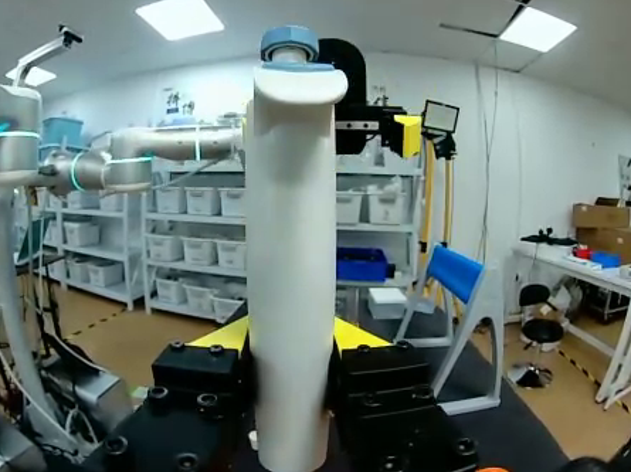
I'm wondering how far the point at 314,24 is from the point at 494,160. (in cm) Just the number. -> 214
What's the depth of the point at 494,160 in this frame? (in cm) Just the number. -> 255
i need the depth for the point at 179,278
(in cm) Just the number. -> 264
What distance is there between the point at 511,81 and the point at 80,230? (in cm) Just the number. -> 500
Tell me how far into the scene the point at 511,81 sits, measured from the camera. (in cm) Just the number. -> 243
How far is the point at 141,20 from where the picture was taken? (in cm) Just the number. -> 173
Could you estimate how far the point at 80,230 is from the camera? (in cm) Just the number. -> 252
